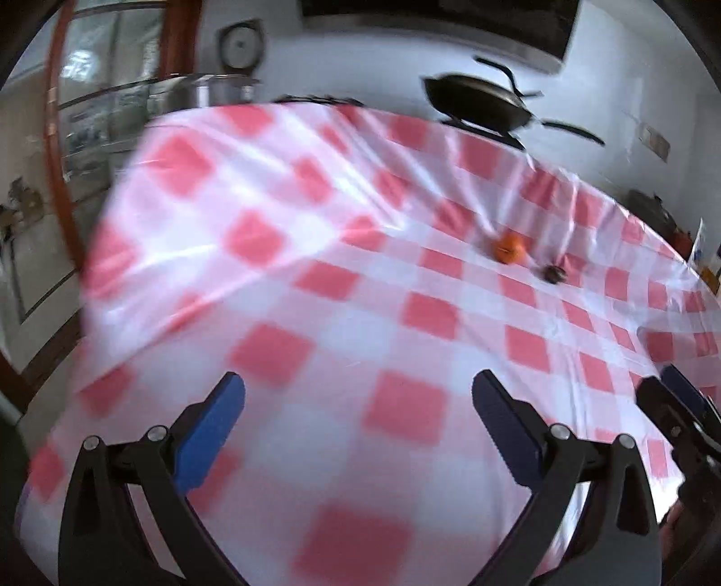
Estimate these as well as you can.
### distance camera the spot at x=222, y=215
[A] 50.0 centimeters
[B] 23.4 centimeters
B

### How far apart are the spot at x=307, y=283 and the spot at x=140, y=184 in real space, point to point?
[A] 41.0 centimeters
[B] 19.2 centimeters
B

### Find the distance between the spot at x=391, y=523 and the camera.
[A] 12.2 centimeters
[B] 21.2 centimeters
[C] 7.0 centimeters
A

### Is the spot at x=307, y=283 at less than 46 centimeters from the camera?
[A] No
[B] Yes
B

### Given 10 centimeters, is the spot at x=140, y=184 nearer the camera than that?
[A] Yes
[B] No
B

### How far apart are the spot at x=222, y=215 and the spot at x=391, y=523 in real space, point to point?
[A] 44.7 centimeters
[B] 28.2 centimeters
B

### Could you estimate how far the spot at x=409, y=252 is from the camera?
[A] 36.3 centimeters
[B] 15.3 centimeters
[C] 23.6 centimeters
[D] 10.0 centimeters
A

